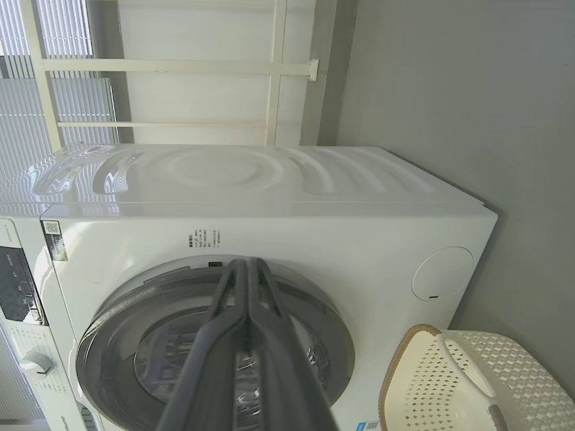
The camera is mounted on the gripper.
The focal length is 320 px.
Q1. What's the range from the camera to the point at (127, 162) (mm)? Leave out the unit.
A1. 585

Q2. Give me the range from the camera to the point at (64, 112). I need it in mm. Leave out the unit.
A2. 971

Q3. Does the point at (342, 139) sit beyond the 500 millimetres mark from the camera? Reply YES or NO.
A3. YES

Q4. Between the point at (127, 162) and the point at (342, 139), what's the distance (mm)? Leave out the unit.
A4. 696

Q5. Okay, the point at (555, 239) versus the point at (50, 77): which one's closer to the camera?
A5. point at (555, 239)

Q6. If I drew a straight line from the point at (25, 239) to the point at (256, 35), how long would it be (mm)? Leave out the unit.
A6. 920

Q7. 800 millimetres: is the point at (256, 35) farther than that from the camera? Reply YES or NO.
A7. YES

